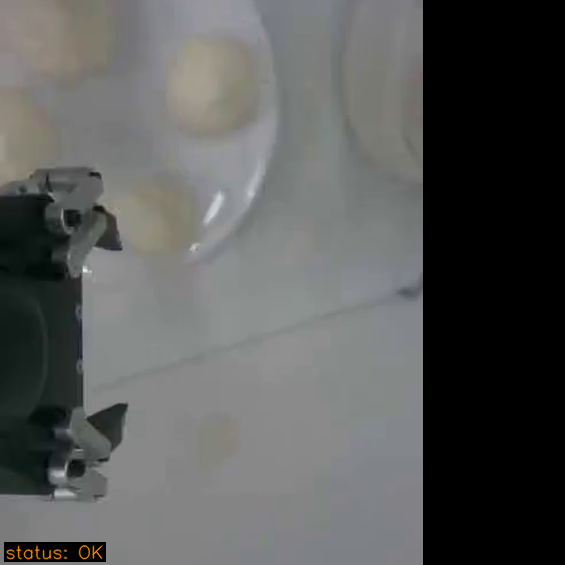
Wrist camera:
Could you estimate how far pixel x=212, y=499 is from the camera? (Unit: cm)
36.2 cm.
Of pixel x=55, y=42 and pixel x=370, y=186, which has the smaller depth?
Pixel x=55, y=42.
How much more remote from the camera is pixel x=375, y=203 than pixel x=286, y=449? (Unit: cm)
10.5 cm.
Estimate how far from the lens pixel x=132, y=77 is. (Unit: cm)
35.0 cm.
